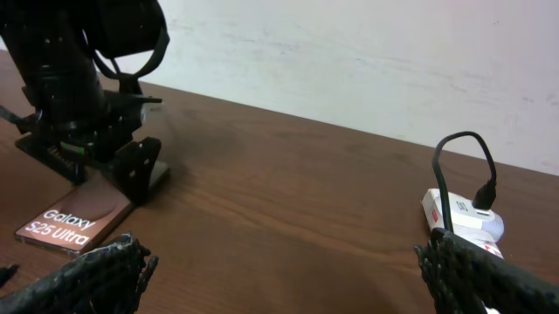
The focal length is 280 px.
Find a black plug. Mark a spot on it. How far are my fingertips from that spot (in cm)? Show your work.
Where the fingertips would meet: pixel (276, 259), depth ≈ 9.5 cm
Black plug: pixel (486, 194), depth ≈ 30.8 cm
Forward = object depth - fingertip depth = 30.8 - 9.5 = 21.3 cm
Right of the fingertips ≈ 23.0 cm
Down from the fingertips ≈ 0.9 cm
Distance = √(forward² + right² + down²) = √(21.3² + 23.0² + 0.9²) = 31.4 cm
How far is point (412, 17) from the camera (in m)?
0.477
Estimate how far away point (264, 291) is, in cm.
25.5
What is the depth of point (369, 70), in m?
0.533
